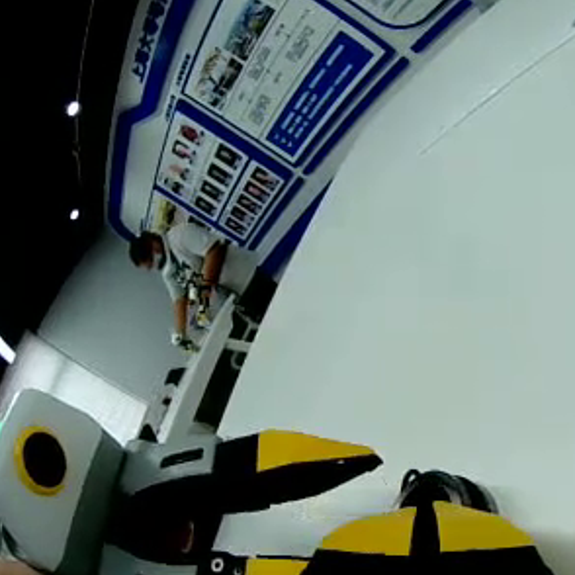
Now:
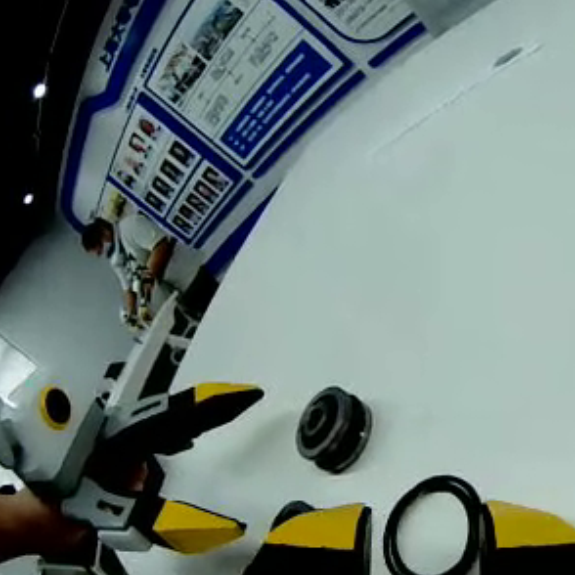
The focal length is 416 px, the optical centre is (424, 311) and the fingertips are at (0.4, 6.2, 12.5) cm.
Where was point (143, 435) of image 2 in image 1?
[179, 495]
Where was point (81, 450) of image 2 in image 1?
[88, 518]
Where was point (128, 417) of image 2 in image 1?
[156, 467]
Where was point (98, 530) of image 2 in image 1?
out of view
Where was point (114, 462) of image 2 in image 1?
[144, 525]
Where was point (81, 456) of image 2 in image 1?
[89, 526]
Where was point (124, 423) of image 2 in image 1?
[150, 477]
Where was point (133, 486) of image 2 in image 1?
[181, 549]
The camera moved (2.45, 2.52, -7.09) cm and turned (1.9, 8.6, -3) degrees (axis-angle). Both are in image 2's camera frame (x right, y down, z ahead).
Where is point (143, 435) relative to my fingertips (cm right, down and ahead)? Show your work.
In image 1: (179, 495)
Lens distortion: too large to triangulate
Estimated depth ≈ 21.9 cm
Right of the camera ≈ -18.4 cm
Down from the camera ≈ 8.1 cm
From the fingertips = (right, down, depth) − fingertips = (-18.4, 8.1, 21.9) − (0.4, 6.2, 12.5) = (-18.8, 1.9, 9.4) cm
Between the fingers? no
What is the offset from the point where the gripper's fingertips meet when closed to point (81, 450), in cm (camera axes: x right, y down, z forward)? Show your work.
In image 1: (88, 518)
Lens distortion: too large to triangulate
Estimated depth ≈ 18.1 cm
Right of the camera ≈ -21.3 cm
Down from the camera ≈ 8.7 cm
From the fingertips = (right, down, depth) − fingertips = (-21.3, 8.7, 18.1) − (0.4, 6.2, 12.5) = (-21.7, 2.5, 5.6) cm
Between the fingers? no
